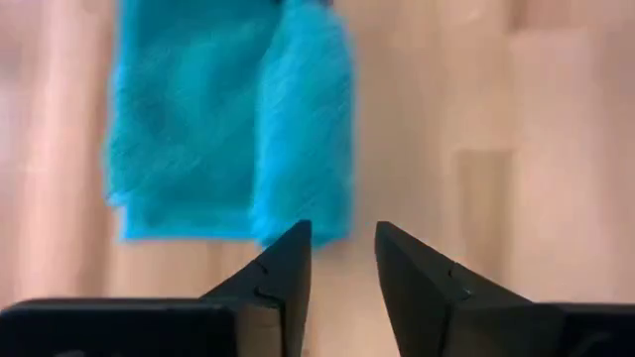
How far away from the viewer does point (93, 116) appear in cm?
16.6

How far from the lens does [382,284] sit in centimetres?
9.7

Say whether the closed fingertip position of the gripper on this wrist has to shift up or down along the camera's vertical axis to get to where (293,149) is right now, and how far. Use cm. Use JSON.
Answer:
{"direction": "up", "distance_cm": 3.4}

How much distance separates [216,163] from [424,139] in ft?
0.354

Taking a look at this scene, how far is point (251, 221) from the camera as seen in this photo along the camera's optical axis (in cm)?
15.8

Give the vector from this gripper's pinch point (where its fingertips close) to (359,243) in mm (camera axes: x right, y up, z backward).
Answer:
(10, -12, -51)

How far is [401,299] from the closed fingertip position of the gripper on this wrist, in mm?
31

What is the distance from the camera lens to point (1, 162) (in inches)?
6.37

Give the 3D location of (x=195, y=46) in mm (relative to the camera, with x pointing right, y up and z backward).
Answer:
(-65, 71, -167)

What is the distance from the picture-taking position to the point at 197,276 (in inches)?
6.19

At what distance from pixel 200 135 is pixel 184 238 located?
0.052 metres

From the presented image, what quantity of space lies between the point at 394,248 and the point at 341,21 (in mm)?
140

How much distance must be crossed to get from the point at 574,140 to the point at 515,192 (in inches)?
1.80

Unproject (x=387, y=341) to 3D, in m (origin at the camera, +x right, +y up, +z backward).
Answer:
(0.032, -0.077, -0.154)

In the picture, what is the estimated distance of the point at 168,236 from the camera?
157 mm

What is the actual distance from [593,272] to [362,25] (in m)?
0.177

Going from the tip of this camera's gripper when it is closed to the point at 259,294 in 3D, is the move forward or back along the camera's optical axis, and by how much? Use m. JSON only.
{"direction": "back", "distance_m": 0.050}

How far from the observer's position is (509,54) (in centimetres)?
17.8

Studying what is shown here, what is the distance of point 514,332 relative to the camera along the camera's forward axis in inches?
1.71

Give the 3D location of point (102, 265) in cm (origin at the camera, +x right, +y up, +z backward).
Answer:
(-10.7, -4.1, -15.7)

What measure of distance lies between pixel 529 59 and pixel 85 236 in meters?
0.253

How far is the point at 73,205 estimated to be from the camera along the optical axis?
16.0 centimetres
